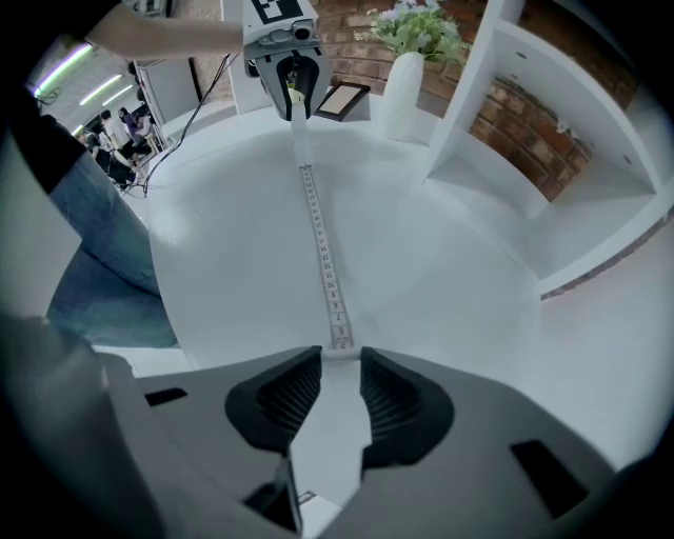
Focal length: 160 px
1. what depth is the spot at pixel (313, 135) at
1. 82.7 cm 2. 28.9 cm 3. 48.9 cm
2
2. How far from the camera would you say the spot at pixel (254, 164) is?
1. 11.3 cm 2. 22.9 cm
2
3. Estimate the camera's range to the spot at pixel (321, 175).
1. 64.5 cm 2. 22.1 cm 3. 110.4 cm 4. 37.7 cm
2
